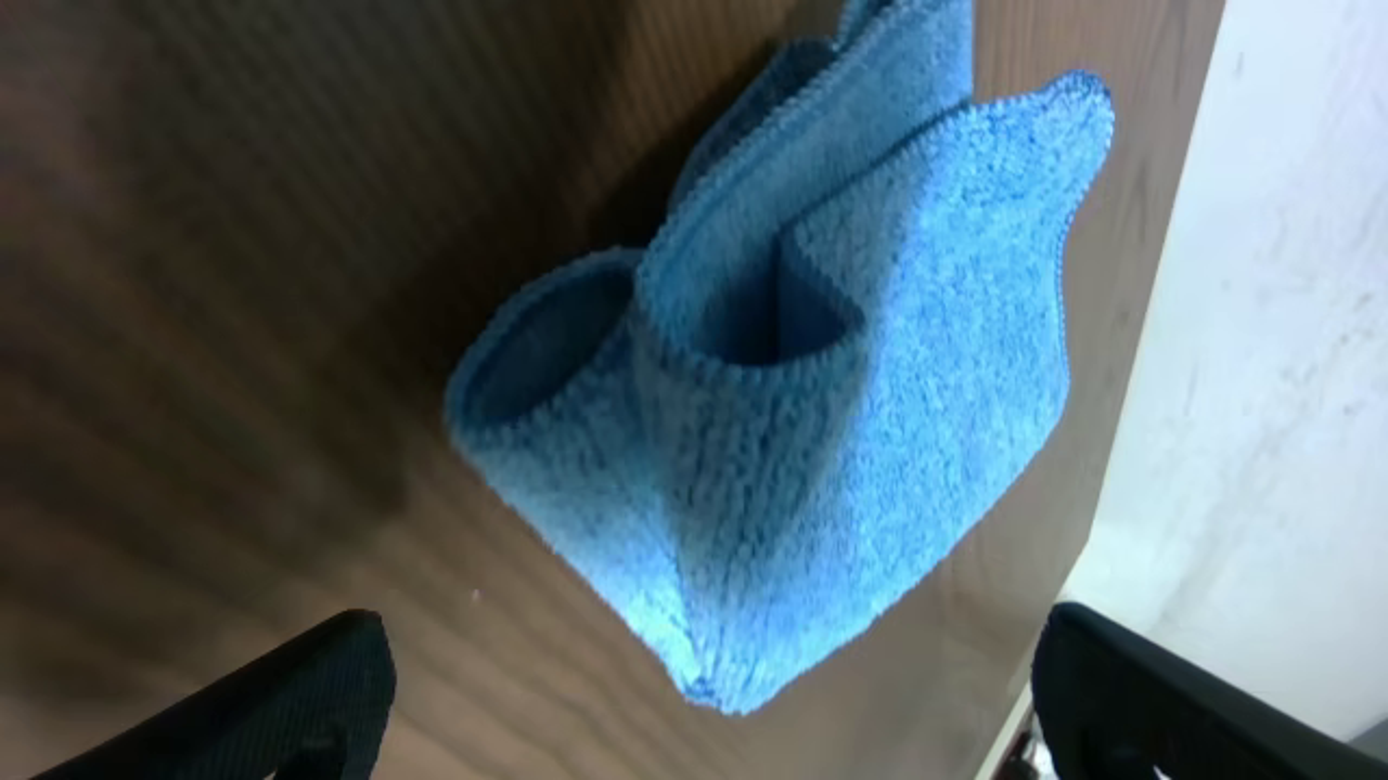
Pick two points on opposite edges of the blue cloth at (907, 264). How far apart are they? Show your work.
Real size: about 14.6 cm
Edge pixels: (574, 567), (1102, 88)
Size in the image = sqrt((1102 - 574)^2 + (567 - 88)^2) = 713 px
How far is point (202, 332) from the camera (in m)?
0.089
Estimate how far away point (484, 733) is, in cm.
16.1
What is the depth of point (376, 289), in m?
0.103
